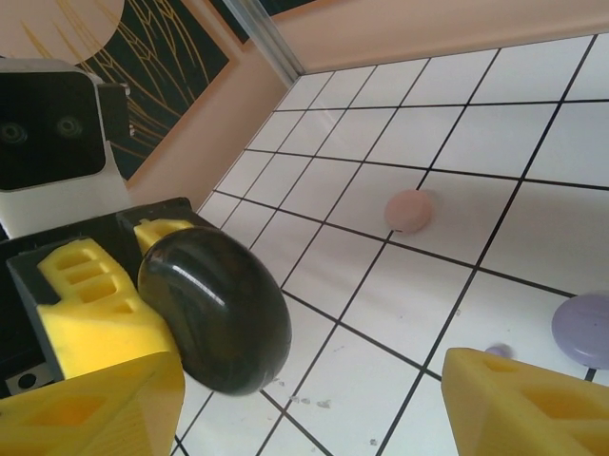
Operator: Would taping a card over the right half of the image leave the lilac disc @ (585, 328) mostly uncovered?
Robot: no
Operator: Pulled directly away from the camera, would the matte pink disc @ (409, 209) lead the way ahead of the lilac disc @ (585, 328)?
Robot: yes
Operator: For which would a laser rangefinder at the camera measure a shorter light flight time: the lilac disc @ (585, 328) or the matte pink disc @ (409, 209)?
Robot: the lilac disc
Operator: Moving the center of a region of interest from the lilac disc @ (585, 328) over to the matte pink disc @ (409, 209), is the horizontal move to the right or left?
Robot: left
Operator: Would a gripper entering from the left border of the photo reach the matte pink disc @ (409, 209) sooner than one entering from the right border?
Robot: no
